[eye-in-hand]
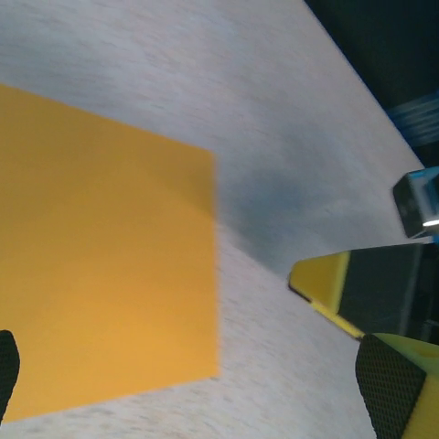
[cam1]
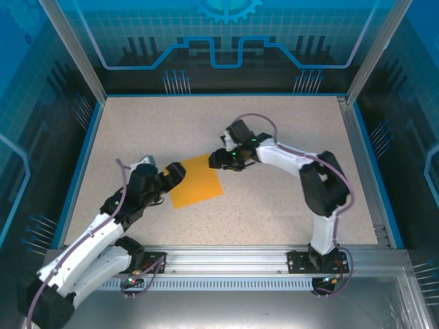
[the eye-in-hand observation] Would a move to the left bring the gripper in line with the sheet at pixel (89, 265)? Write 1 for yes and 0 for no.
1
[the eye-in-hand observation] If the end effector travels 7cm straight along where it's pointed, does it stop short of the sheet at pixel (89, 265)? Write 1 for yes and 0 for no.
1
